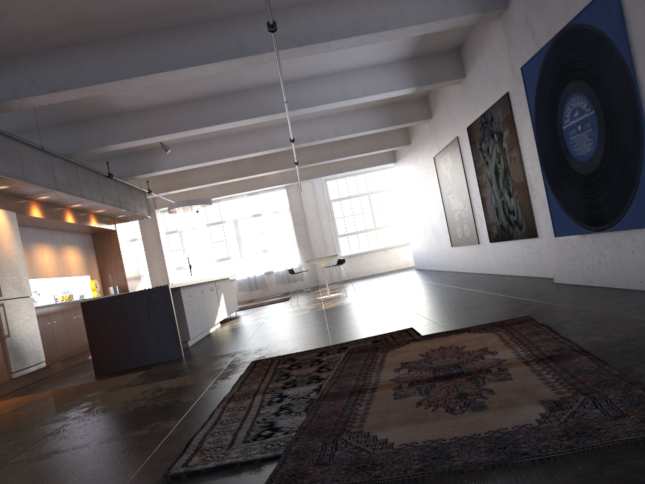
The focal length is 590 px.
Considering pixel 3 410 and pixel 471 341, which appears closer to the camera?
pixel 471 341

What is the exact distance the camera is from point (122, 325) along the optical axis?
7675 mm

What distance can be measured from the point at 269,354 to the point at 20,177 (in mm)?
4434

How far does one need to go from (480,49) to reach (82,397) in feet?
24.3

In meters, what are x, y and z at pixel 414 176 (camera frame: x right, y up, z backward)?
(2.54, 1.82, -16.39)

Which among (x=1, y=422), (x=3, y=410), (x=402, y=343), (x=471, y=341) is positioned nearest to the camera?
(x=471, y=341)

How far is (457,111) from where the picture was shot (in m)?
11.1

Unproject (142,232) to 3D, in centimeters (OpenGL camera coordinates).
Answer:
(-560, 27, -1856)

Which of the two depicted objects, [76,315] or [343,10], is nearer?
[343,10]

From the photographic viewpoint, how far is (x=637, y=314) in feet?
14.3

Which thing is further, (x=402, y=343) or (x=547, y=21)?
(x=547, y=21)

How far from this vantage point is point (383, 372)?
403 centimetres

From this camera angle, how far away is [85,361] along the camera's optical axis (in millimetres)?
9963

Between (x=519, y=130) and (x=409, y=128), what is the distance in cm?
766

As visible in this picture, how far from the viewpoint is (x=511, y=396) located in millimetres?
2823

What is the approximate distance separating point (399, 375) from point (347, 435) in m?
1.13

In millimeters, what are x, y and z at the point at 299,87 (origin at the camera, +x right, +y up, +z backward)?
(-398, 2628, -10150)

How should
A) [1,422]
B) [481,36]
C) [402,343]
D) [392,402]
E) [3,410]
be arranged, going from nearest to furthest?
1. [392,402]
2. [402,343]
3. [1,422]
4. [3,410]
5. [481,36]

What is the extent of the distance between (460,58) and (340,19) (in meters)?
3.68

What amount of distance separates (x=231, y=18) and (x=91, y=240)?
755 cm

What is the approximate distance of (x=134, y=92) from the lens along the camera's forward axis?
9.22m

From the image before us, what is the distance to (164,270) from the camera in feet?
60.8

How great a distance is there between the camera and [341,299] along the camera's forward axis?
12.4 m
